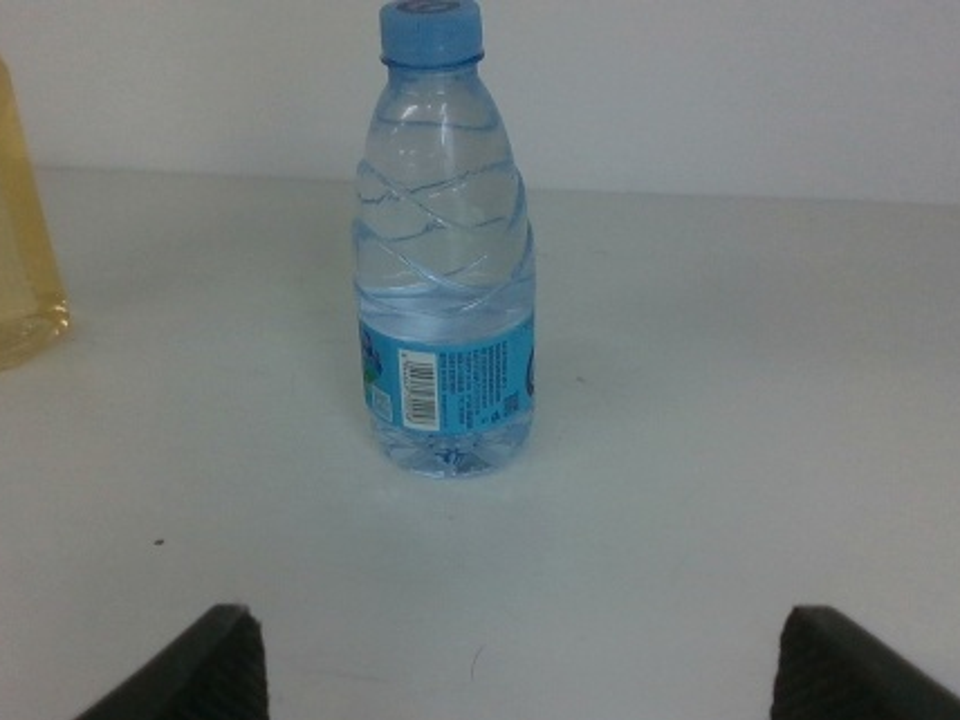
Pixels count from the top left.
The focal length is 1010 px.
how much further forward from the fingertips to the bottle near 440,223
Around 229 millimeters to go.
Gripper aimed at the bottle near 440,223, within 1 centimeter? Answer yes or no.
no
